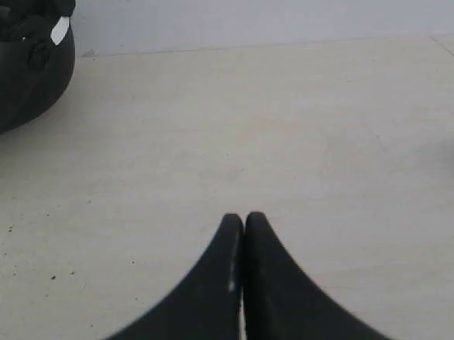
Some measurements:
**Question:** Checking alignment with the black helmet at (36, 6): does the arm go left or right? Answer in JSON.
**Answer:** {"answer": "left"}

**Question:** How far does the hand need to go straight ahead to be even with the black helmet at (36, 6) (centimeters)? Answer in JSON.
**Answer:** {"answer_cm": 33.7}

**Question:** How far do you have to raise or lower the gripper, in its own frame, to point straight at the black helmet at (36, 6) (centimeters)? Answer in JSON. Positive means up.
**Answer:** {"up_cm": 6.0}

